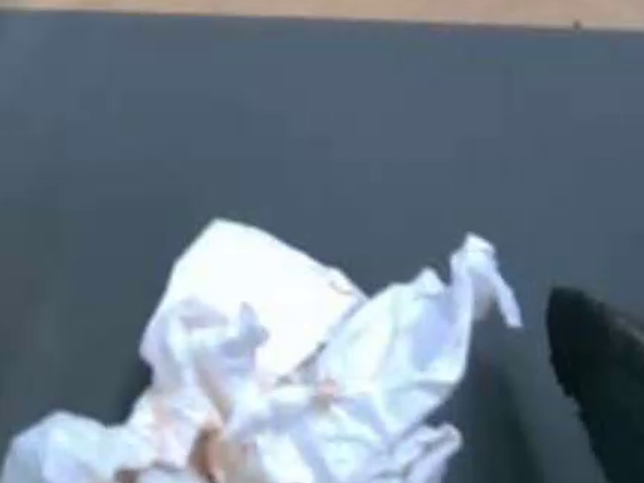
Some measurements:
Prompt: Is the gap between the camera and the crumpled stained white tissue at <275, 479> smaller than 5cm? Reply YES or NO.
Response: NO

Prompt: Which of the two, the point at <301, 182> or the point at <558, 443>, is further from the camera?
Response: The point at <301, 182>

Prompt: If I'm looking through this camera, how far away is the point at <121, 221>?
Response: 15.9cm

